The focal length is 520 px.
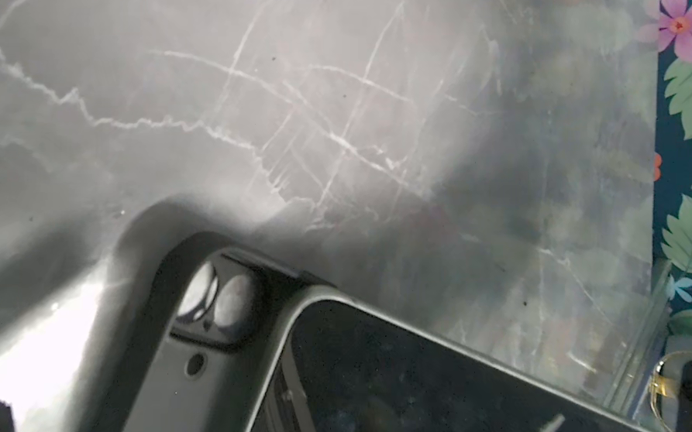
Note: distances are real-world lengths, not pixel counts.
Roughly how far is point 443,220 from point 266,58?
0.126 m

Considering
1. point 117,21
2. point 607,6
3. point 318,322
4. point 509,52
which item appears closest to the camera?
point 117,21

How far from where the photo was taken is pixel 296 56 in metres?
0.149

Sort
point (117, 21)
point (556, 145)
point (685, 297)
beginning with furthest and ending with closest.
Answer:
point (685, 297), point (556, 145), point (117, 21)

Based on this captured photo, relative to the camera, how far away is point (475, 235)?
0.273 m

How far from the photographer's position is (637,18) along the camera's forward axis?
17.19 inches

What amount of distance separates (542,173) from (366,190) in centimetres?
17.1

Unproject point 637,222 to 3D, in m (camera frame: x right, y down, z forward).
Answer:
(0.229, -0.002, 0.527)

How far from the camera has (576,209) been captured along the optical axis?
1.281 feet

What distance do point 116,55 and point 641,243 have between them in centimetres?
53.8

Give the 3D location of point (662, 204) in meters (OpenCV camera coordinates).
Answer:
(0.297, -0.019, 0.633)

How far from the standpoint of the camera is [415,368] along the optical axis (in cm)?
14.4

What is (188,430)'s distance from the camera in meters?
0.125

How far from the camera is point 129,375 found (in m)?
0.117

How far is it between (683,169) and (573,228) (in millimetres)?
280

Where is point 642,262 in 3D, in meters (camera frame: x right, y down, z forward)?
(0.246, 0.030, 0.563)

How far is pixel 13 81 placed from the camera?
0.276 feet

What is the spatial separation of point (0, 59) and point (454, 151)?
0.192m

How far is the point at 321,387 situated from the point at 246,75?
7.5 cm

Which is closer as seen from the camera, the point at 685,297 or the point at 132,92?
the point at 132,92

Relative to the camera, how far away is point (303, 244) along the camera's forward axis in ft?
0.551

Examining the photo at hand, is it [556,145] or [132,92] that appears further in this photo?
[556,145]
